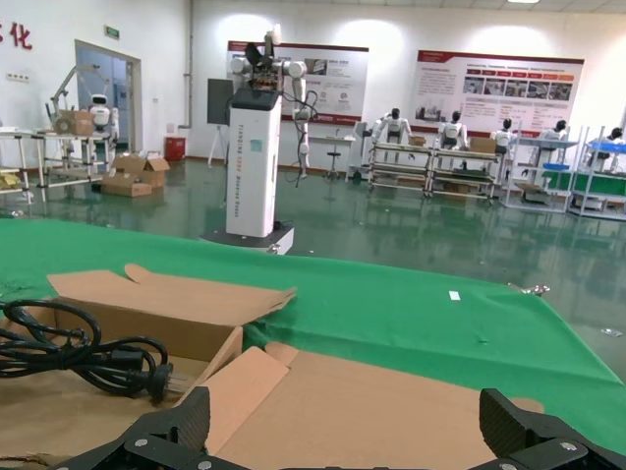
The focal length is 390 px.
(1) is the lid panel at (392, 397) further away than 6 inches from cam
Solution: Yes.
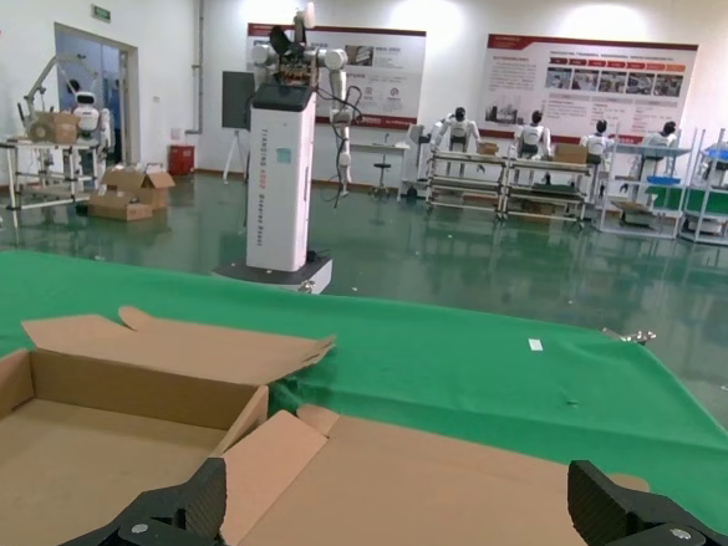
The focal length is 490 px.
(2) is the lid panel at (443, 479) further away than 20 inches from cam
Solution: No.
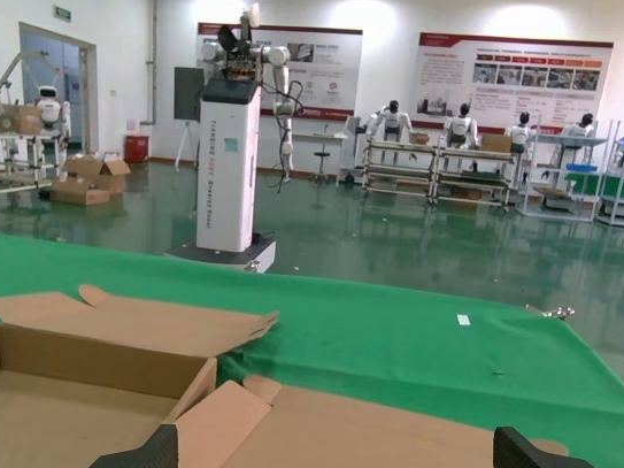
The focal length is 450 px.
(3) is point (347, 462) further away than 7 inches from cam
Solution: Yes.
